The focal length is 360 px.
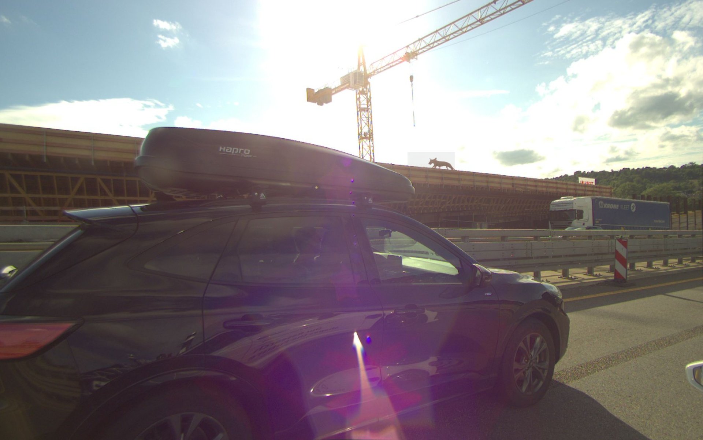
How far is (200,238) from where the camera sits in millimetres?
2184

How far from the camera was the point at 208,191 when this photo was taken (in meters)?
2.06

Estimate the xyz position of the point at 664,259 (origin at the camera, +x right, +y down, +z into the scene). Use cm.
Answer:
(1229, 142, 1430)

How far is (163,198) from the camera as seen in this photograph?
1944 millimetres

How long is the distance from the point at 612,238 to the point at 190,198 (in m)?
11.1

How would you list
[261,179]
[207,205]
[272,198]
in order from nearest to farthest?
[207,205] < [272,198] < [261,179]

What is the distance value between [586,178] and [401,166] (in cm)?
2670

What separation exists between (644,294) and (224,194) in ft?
29.7

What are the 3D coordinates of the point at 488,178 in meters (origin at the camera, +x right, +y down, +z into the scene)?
(12.15, -3.84, 32.54)

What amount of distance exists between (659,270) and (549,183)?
28.2 meters

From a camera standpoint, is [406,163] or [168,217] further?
[406,163]

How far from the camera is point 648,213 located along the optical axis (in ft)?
117

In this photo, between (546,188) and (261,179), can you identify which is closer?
(261,179)

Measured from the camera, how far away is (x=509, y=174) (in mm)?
34051

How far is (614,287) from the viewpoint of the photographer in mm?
9353

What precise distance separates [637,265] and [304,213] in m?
14.6

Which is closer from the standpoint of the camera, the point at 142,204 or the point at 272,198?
the point at 142,204

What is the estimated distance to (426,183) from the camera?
28.6 m

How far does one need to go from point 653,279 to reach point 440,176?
20.3 meters

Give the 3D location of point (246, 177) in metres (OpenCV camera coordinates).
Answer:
(-0.69, -0.28, 2.31)

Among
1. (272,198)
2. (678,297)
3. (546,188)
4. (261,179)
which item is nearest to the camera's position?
(272,198)

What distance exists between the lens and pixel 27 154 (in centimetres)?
1638

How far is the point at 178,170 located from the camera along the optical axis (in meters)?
2.08
